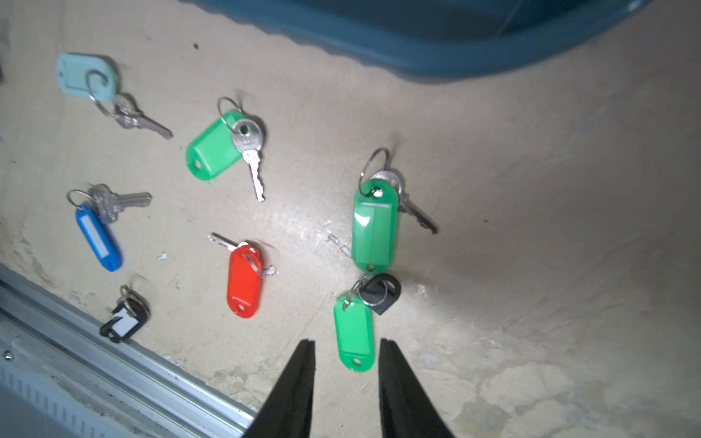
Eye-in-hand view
Q: To get the black tag at 380,291 sliding away from the red-tagged key at 244,260, which side of it do I hit, right or left, camera view?
A: Left
Q: Suppose the black tag at 380,291 stays put and the red-tagged key at 244,260 is blown away from it. Would the red-tagged key at 244,260 drift to the right in the photo?
A: No
